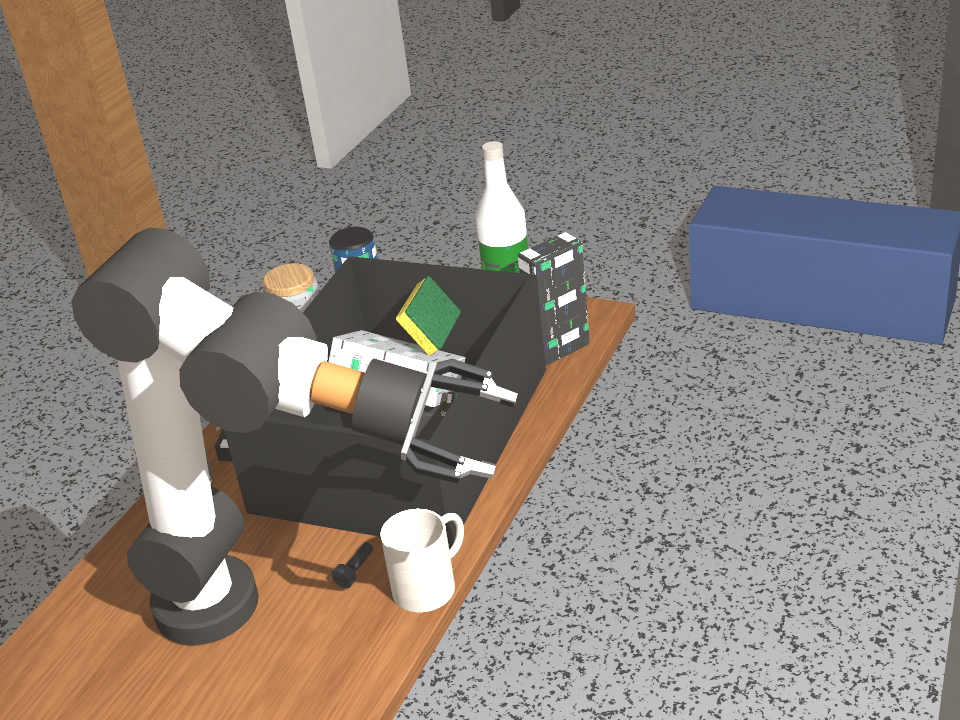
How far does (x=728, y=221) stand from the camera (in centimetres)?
309.3

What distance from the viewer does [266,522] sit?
5.905ft

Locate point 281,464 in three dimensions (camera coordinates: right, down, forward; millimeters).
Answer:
(-258, 136, 1737)

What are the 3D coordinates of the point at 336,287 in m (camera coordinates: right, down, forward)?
(-0.212, -0.107, 1.974)

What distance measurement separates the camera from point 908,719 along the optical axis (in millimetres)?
2187

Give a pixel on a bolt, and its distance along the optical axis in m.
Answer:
(348, 570), 1.666 m

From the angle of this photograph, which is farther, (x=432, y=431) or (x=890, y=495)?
(x=890, y=495)

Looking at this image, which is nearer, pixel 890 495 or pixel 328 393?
pixel 328 393

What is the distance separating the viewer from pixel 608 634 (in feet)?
7.904

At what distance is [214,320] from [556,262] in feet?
2.389

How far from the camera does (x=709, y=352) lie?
10.127ft

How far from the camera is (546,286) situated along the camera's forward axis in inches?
76.95

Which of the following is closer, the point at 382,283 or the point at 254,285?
the point at 382,283

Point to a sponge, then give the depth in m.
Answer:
(428, 316), 1.859 m

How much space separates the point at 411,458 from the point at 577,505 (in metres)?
1.434

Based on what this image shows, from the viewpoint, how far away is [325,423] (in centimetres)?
196.3

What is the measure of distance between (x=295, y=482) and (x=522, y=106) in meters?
2.763

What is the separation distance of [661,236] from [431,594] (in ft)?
6.849

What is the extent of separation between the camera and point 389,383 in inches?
51.45
